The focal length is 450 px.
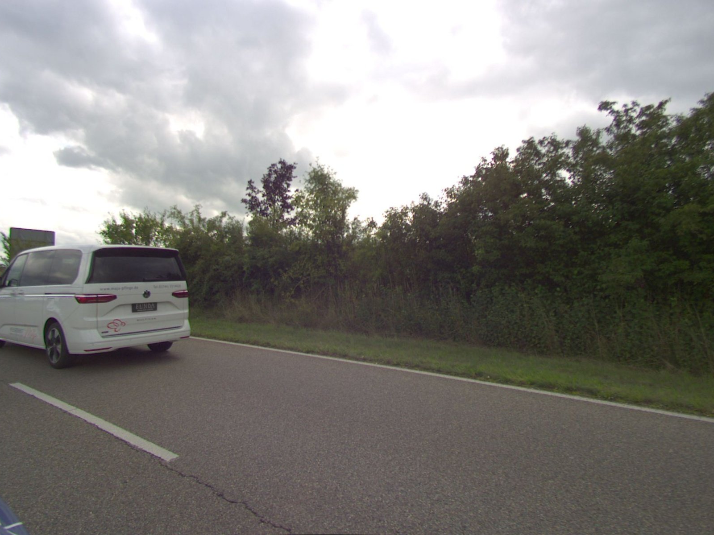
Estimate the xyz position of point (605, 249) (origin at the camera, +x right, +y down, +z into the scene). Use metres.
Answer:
(4.81, -0.34, 8.98)

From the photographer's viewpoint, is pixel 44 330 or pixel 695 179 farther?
pixel 695 179

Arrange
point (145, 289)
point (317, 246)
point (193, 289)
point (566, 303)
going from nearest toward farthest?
1. point (145, 289)
2. point (193, 289)
3. point (566, 303)
4. point (317, 246)

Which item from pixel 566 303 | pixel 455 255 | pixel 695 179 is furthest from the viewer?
pixel 455 255

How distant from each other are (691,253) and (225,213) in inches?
461

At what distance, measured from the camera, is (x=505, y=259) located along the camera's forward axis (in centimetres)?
1030

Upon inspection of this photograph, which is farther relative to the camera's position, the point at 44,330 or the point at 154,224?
the point at 154,224

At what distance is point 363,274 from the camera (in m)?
12.4

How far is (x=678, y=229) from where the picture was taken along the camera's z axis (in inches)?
318

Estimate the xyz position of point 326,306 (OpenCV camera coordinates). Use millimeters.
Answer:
(-843, 1041, 12032)

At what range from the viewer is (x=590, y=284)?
27.8 ft

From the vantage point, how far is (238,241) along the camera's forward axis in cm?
1455

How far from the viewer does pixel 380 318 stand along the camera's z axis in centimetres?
1041

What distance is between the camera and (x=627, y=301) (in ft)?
28.4

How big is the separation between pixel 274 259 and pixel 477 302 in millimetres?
5832

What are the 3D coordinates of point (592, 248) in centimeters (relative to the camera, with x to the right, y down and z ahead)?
(457, -37, 899)

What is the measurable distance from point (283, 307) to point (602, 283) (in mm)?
7799

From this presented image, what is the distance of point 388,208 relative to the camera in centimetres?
1195

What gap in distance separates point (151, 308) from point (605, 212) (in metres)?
8.10

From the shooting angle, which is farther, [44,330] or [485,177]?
[485,177]

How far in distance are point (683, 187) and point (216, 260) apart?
8044 mm

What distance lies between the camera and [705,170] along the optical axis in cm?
811

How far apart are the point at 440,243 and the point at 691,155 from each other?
4732 millimetres
